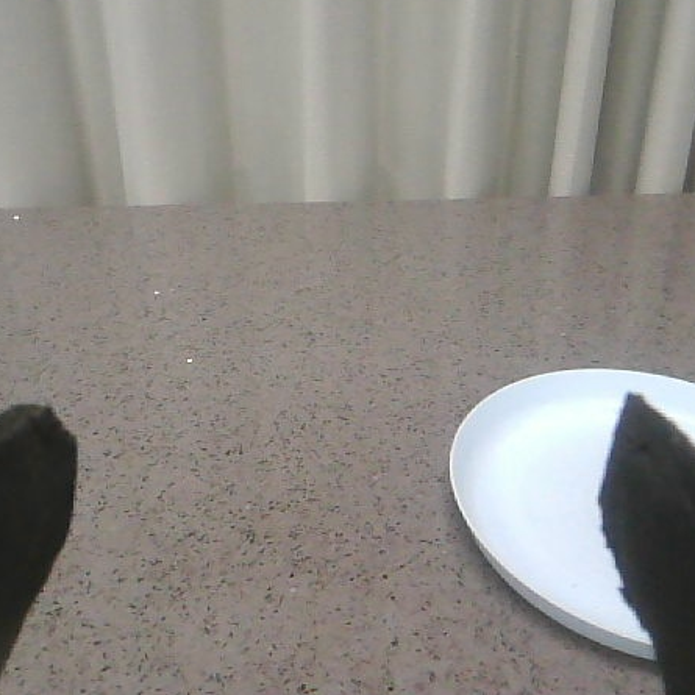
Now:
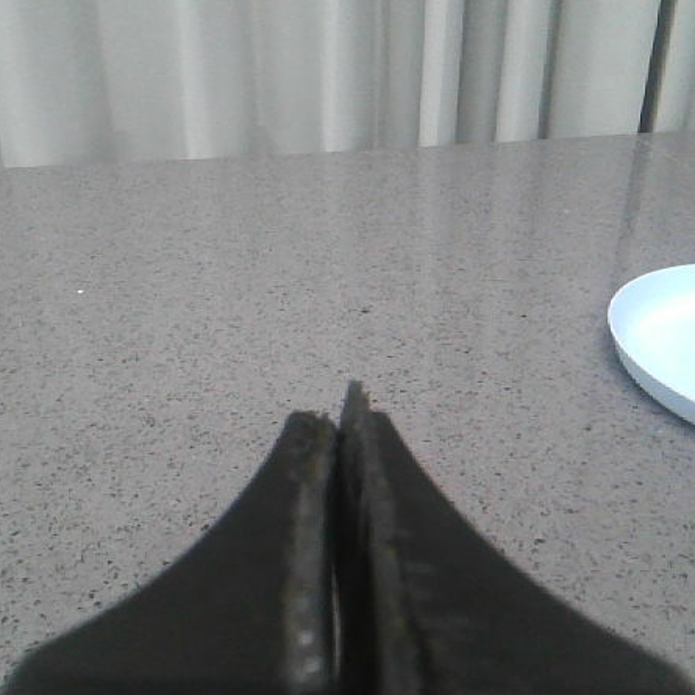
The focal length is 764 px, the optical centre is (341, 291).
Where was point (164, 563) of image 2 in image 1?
out of view
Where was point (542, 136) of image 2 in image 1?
[691, 190]
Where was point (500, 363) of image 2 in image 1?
hidden
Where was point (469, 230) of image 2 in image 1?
[605, 309]
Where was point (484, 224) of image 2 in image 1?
[623, 301]
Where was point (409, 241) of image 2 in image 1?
[537, 319]
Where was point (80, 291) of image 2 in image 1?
[189, 360]
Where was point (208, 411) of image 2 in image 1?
[311, 529]
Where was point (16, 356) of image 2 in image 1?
[121, 438]
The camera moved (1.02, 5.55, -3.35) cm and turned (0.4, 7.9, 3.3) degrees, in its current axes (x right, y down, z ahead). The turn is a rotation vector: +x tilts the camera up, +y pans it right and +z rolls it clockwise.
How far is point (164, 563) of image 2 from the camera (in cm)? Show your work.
Match in image 1: out of view, so can't triangulate
Depth ≈ 30.0 cm
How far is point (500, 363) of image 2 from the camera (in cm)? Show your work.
Match in image 1: hidden, so can't triangulate
Depth ≈ 42.6 cm
